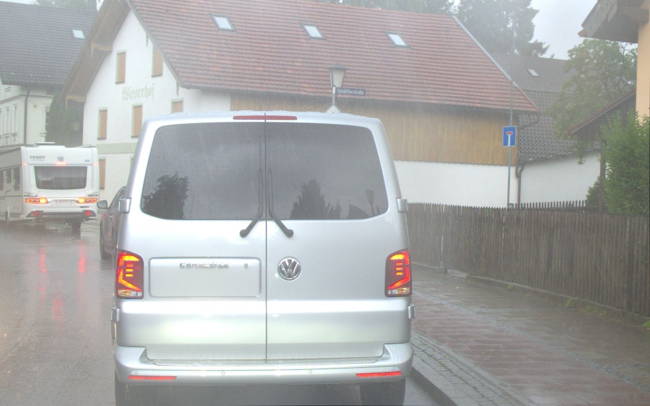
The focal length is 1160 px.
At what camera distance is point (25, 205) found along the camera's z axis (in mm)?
34954

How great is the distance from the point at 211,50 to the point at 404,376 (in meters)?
37.0

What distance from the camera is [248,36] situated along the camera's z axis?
44700 mm

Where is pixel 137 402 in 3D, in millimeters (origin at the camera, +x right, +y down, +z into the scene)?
(-1034, 1129, 6464)

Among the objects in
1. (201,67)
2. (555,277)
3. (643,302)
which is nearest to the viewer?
(643,302)

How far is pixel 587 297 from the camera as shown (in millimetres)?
13429

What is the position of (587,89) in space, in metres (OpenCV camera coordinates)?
(8.50, -3.49, 37.25)

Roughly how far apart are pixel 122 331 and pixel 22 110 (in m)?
63.7

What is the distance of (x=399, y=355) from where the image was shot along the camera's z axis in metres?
6.64

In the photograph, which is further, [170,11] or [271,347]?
[170,11]

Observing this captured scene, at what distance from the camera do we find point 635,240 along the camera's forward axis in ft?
39.8

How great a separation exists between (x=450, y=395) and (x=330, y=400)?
2.23 feet

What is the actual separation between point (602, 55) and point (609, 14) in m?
20.4

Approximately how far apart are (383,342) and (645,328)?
19.2ft

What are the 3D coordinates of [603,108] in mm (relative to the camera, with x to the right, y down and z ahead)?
(8949, -2864, 37045)

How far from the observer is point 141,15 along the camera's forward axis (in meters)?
47.3

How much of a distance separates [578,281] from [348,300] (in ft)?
24.3

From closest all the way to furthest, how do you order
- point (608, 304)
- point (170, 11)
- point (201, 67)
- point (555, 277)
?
point (608, 304) < point (555, 277) < point (201, 67) < point (170, 11)

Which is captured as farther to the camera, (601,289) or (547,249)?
(547,249)

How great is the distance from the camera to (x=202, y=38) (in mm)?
43383

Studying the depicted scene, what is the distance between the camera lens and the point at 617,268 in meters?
12.6

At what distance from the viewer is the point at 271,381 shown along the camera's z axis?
6558mm

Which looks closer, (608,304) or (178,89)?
(608,304)
